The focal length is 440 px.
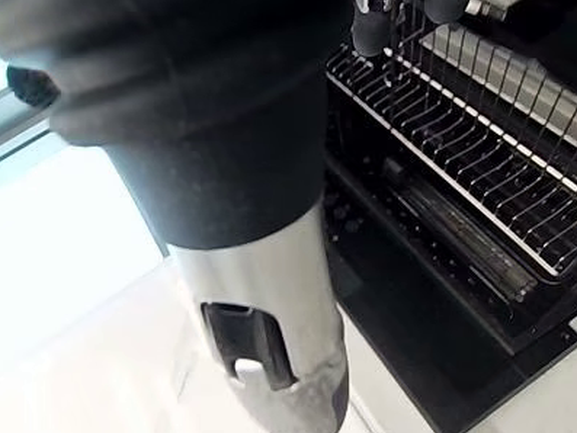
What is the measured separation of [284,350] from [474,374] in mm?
512

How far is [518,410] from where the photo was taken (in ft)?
1.66

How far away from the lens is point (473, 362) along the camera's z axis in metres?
0.53

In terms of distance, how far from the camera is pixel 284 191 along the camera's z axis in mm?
65

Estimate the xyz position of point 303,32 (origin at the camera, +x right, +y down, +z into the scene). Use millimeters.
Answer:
(2, -24, 56)

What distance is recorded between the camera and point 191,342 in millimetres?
710

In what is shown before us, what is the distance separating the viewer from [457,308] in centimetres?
55.9

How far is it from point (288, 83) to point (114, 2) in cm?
2.3

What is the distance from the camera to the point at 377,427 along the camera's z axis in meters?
0.50

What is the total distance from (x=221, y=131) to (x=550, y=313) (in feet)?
1.95

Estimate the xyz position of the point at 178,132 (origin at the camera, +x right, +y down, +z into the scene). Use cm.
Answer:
(-1.4, -1.1, 5.4)

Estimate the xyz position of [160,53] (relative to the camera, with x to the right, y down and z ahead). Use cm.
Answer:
(-1.5, -1.9, 4.8)

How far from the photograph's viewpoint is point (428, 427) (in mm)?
497

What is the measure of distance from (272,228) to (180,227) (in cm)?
1.4

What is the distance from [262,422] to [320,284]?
33mm

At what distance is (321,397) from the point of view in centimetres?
8.6

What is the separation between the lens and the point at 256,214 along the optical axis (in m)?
0.07

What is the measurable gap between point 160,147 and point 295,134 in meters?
0.02
